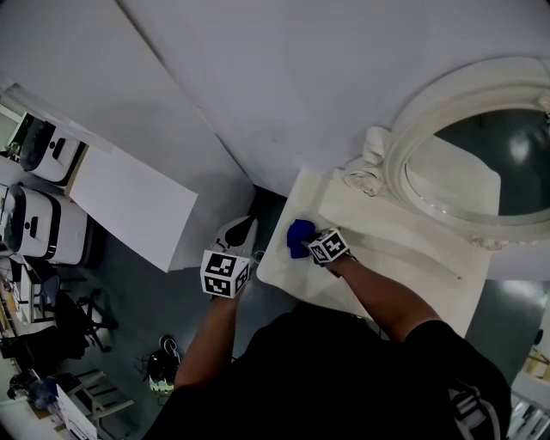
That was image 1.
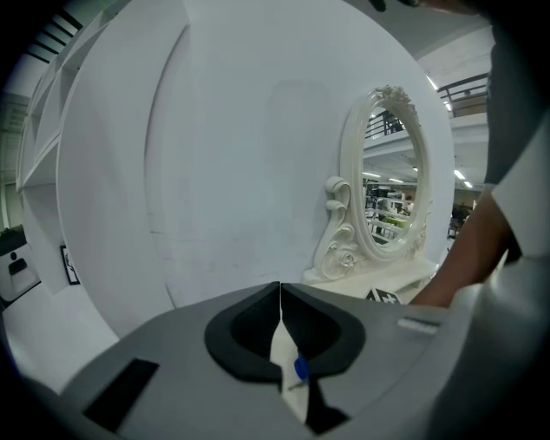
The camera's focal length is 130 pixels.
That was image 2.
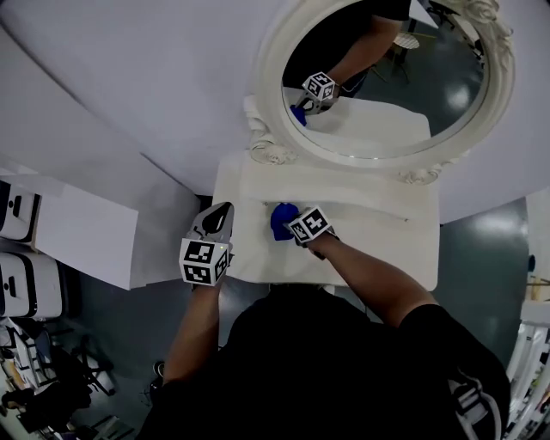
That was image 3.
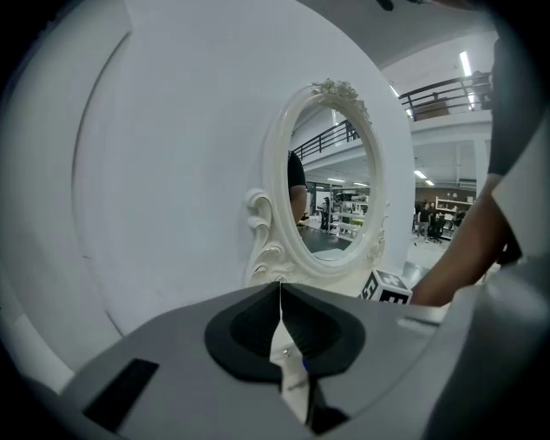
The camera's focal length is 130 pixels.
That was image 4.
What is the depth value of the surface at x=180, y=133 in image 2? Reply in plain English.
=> Roughly 0.278 m from the viewpoint.
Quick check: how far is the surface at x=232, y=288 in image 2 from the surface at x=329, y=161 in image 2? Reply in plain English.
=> The distance is about 0.506 m.
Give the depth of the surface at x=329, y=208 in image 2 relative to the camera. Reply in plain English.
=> 0.363 m.
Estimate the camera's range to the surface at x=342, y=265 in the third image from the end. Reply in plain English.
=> Roughly 0.374 m.
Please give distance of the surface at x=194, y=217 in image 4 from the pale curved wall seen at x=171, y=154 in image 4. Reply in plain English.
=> About 0.162 m.
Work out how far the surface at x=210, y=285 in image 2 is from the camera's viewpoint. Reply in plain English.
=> The depth is 0.387 m.
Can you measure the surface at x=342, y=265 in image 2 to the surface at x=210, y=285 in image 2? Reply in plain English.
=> approx 0.431 m
